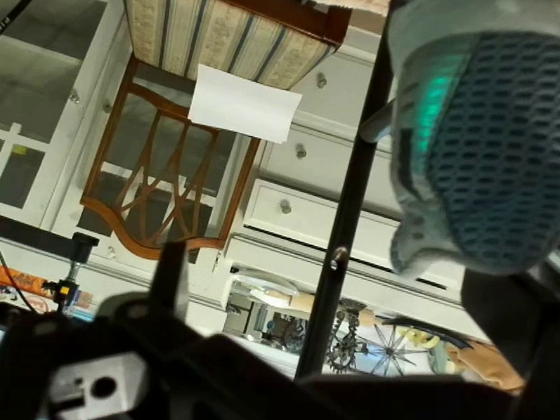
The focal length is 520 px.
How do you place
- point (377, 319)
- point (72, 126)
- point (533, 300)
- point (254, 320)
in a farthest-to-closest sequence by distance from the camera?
point (254, 320), point (377, 319), point (72, 126), point (533, 300)

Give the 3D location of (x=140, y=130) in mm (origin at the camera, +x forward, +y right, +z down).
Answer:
(1524, -422, -242)

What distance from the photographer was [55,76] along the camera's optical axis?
5.325 ft

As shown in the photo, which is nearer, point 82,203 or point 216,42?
point 216,42

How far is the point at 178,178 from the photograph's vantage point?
151.3 cm

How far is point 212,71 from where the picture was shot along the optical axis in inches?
53.18

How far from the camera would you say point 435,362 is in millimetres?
1762

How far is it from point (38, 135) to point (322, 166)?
889 millimetres

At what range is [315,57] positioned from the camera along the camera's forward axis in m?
1.160

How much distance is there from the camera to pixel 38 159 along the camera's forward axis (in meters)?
1.515

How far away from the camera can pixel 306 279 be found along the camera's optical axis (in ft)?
5.003

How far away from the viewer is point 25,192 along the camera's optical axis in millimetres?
1491

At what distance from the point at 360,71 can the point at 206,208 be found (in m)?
0.685

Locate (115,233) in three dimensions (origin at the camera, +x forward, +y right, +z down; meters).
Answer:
(1.379, -0.452, 0.065)

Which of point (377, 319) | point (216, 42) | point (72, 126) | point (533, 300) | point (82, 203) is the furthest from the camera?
point (377, 319)

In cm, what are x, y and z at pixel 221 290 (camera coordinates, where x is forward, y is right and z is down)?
(150.5, -17.3, 23.6)

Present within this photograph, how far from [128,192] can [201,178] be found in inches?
8.58

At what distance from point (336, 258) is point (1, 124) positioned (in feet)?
5.117

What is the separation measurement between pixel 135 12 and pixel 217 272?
2.451ft

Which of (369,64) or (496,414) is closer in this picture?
(496,414)

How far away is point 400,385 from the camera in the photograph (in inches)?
3.83

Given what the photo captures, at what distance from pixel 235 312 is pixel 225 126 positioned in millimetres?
1413
